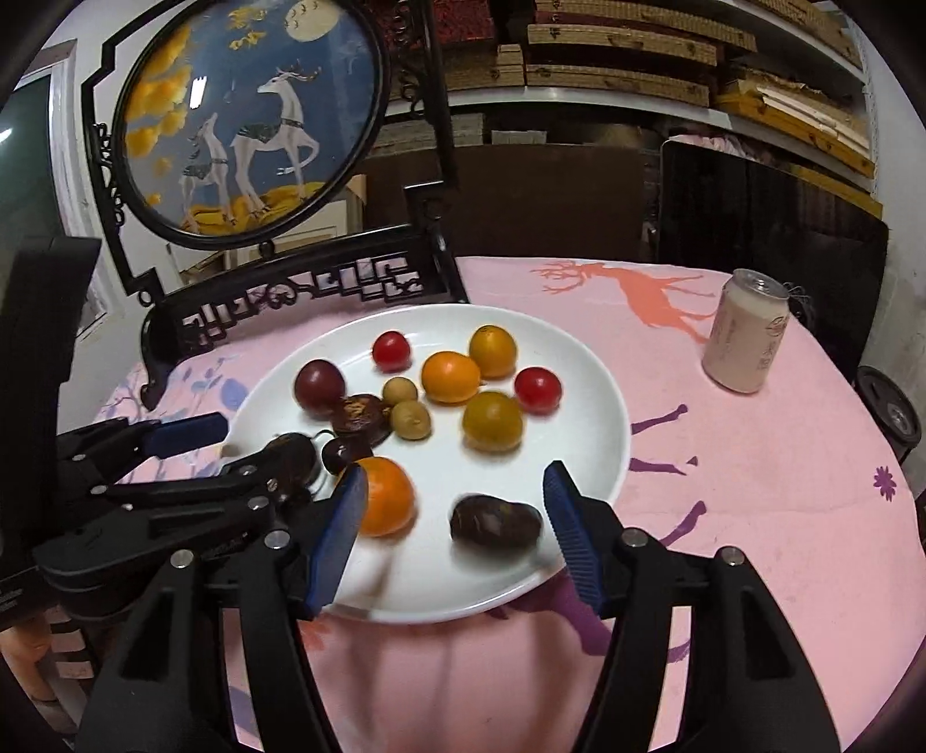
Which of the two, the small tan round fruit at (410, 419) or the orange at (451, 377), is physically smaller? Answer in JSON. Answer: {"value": "small tan round fruit"}
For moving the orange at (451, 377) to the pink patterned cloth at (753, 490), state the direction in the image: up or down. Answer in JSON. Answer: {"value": "down"}
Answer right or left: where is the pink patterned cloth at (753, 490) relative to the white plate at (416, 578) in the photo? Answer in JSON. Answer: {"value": "right"}
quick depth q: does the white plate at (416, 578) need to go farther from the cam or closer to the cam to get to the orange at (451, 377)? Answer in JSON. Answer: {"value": "farther"}
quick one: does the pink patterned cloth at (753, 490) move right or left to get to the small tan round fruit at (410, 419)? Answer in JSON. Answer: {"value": "left"}
